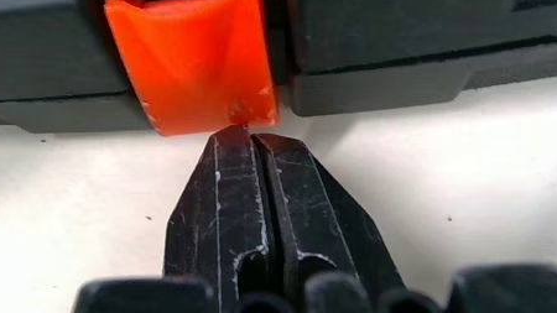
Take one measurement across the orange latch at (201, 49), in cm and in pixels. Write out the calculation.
True span ≈ 2.7 cm
Edge pixels: (122, 61), (268, 40)
Span in the image = √((268 - 122)² + (61 - 40)²) = 148 px
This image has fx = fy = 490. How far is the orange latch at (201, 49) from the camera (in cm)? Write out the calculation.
Distance from the camera = focal length · true span / span in the image = 490 · 2.7 / 148 = 8.9 cm
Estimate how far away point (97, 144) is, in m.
0.13
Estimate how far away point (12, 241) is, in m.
0.12
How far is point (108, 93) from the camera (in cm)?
10.2
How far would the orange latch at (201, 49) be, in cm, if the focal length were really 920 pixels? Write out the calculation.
Distance from the camera = focal length · true span / span in the image = 920 · 2.7 / 148 = 16.8 cm
